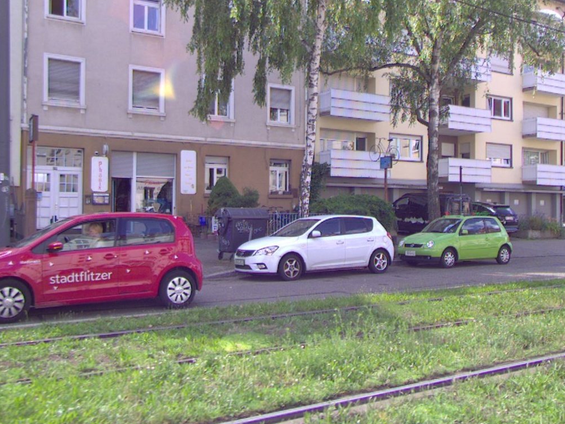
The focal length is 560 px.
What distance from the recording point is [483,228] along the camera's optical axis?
16599mm

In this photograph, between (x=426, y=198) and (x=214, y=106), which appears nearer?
(x=426, y=198)

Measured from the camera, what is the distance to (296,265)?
1293cm

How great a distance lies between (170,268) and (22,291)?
207cm

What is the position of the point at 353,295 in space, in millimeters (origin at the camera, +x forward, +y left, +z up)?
(8642, -1097, -1226)

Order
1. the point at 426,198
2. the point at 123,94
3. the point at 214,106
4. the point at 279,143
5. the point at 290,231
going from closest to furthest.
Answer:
the point at 290,231
the point at 426,198
the point at 123,94
the point at 214,106
the point at 279,143

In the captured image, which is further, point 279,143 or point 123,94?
point 279,143

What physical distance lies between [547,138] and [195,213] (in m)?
26.0

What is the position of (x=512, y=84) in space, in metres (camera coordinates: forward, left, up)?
(35.08, -14.43, 7.73)

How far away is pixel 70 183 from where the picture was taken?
77.9ft

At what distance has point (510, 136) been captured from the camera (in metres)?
35.1

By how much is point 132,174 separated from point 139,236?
13.9 meters

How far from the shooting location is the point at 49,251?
773 centimetres

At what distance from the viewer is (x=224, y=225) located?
15274 millimetres

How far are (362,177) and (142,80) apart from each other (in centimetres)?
1220

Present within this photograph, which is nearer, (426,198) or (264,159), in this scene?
(426,198)

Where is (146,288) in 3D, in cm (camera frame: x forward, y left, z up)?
(843, 205, -110)

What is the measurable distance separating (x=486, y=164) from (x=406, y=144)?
527 cm

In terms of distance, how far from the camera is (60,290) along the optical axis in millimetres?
7796

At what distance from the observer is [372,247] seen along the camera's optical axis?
557 inches

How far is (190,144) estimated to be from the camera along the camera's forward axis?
24.0m

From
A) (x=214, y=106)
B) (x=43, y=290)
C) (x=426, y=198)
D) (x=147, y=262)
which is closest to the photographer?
(x=43, y=290)

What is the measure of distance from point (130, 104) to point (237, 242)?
11.9 meters
